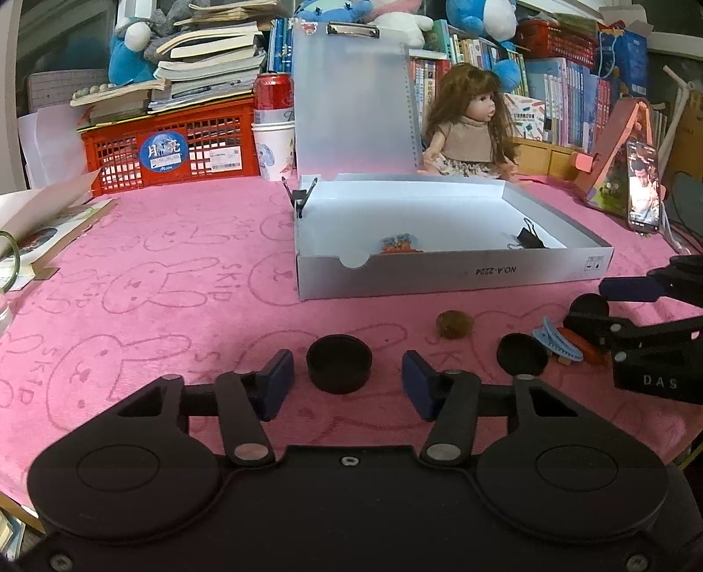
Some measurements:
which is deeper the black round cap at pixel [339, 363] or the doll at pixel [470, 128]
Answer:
doll
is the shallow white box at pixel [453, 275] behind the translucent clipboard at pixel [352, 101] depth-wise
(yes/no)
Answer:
no
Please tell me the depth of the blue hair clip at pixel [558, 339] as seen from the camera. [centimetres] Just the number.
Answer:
18
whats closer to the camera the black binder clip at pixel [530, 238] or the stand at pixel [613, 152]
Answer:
black binder clip
